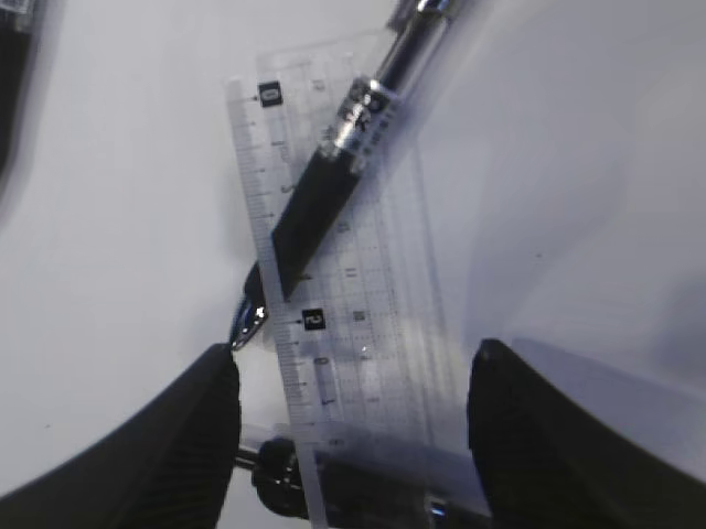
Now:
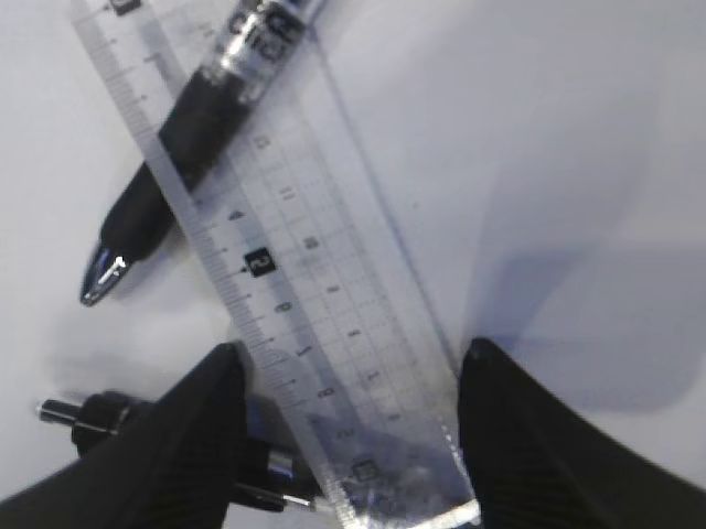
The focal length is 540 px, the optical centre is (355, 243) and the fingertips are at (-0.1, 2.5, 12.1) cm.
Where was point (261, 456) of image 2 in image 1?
[402, 493]
